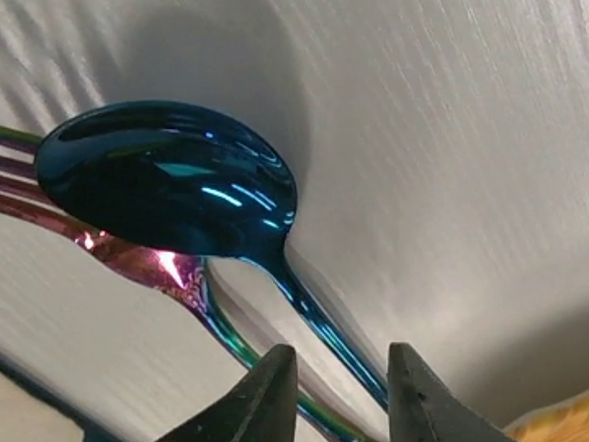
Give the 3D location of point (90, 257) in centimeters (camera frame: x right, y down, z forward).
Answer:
(-4.6, 0.9, 15.0)

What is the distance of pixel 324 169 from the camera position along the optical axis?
131mm

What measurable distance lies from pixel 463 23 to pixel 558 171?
3.7 centimetres

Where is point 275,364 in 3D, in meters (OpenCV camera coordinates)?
(-0.004, 0.028, 0.125)

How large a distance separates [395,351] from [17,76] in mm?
90

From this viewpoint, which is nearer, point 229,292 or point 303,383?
point 229,292

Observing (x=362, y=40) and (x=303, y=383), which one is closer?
(x=362, y=40)

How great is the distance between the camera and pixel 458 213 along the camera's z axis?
134 millimetres

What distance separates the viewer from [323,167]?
13.0 cm

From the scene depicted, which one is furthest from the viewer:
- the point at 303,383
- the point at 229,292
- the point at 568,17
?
the point at 303,383

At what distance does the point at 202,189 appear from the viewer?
12.5 cm

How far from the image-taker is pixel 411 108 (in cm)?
12.1

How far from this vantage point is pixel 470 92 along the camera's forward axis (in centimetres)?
11.7

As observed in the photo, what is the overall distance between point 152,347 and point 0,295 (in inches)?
1.50

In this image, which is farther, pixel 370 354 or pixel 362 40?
pixel 370 354

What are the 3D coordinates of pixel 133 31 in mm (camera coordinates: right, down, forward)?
(-28, -32, 116)

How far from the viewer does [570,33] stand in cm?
10.9

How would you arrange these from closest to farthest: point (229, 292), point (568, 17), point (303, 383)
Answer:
point (568, 17)
point (229, 292)
point (303, 383)

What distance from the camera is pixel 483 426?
0.302 feet

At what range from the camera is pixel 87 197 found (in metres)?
0.126

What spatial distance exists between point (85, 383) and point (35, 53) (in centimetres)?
9.7

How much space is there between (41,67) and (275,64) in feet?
0.139

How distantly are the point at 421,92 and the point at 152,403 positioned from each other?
0.119 meters
